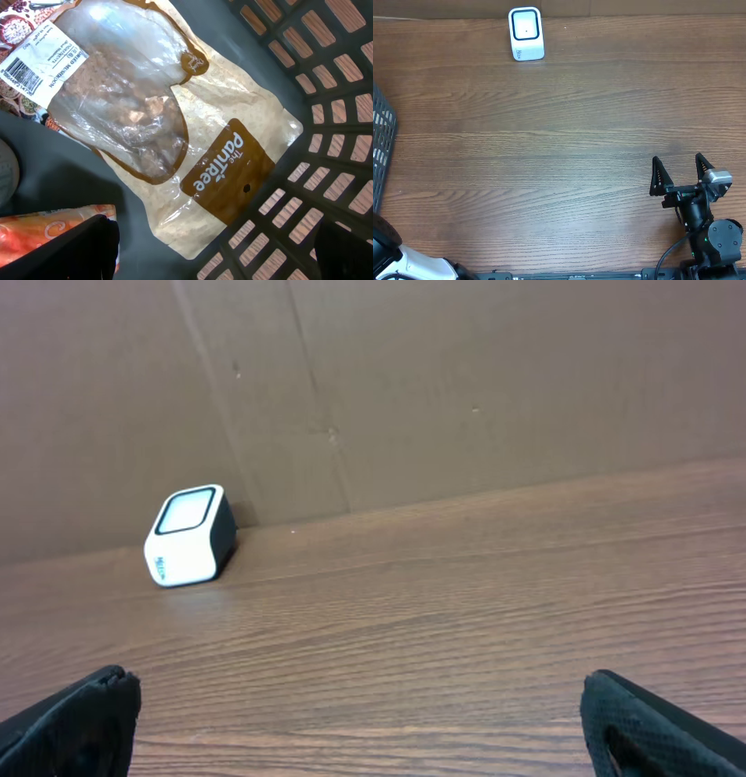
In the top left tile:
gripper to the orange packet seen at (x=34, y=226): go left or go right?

Left

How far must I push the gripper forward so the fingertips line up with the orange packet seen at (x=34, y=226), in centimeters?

About 5 centimeters

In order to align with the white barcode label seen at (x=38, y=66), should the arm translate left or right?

Left

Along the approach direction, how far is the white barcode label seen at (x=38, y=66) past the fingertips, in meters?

About 0.10 meters

